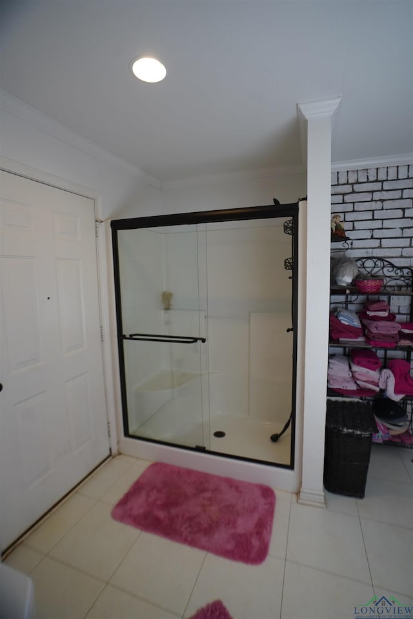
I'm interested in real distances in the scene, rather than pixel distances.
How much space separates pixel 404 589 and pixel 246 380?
161 cm

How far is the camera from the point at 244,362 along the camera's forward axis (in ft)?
8.91

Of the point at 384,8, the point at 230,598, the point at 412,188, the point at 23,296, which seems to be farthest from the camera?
the point at 412,188

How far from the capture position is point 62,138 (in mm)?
1794

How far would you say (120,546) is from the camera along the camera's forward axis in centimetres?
158

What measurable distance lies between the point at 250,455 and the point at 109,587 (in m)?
1.12

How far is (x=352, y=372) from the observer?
227 centimetres

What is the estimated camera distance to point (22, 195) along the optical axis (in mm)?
1601

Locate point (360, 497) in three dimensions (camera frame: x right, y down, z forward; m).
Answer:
(1.01, 1.23, 1.90)

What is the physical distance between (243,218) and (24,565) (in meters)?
2.26

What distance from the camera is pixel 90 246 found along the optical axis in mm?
2078

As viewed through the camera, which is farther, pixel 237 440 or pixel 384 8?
pixel 237 440

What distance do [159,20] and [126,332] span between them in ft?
6.13

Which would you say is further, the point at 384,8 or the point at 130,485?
the point at 130,485

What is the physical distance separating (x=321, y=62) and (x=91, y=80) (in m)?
1.05

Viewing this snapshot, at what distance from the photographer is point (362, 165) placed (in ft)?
7.72

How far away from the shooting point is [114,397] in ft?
7.76

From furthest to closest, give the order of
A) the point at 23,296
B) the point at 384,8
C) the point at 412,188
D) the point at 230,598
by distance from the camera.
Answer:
the point at 412,188
the point at 23,296
the point at 230,598
the point at 384,8

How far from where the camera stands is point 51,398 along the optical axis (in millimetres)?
1821

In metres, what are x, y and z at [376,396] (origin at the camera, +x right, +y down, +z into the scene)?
(1.41, 0.73, 2.41)

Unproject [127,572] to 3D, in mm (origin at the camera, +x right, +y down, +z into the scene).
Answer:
(-394, 1311, 1445)

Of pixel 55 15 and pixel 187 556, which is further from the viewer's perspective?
pixel 187 556

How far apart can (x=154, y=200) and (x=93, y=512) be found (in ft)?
8.50
